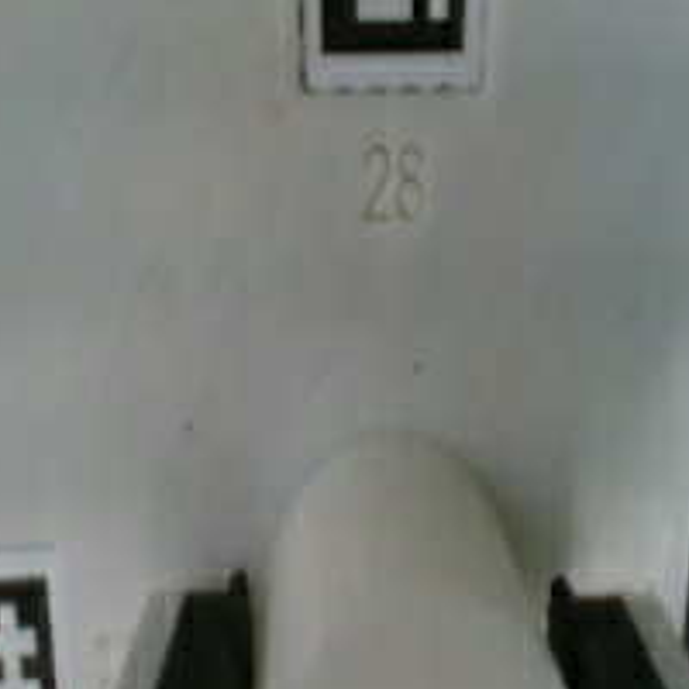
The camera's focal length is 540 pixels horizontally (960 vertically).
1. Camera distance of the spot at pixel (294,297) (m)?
around 0.086 metres
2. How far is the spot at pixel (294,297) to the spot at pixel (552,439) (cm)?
around 4.5 centimetres
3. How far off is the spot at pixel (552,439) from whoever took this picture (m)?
around 0.090 metres
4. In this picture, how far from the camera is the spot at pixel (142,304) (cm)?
around 8.5 centimetres
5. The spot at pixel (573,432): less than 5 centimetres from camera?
no
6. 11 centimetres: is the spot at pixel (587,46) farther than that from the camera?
no
